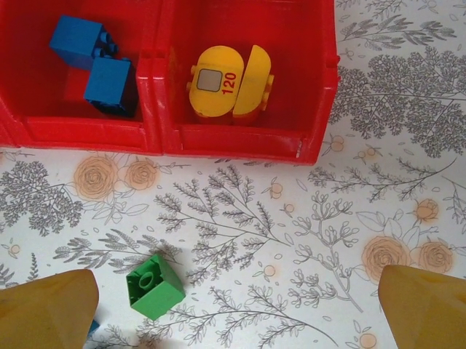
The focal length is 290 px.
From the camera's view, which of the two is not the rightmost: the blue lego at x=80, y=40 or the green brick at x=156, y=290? the blue lego
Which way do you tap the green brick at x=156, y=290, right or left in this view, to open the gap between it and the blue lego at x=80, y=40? right
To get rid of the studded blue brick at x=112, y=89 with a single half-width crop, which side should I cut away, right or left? left
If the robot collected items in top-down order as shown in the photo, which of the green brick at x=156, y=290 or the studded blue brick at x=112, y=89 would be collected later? the green brick
